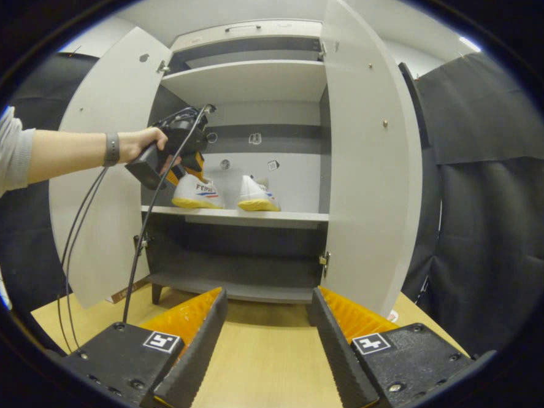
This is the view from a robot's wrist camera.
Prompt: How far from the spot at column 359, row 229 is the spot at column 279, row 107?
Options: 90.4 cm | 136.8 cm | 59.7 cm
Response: 59.7 cm

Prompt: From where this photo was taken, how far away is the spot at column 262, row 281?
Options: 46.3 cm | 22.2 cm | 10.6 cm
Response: 46.3 cm

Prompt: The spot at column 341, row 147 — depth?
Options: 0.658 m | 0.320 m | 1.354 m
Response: 0.320 m

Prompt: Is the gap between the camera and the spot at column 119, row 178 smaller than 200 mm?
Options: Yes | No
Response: No

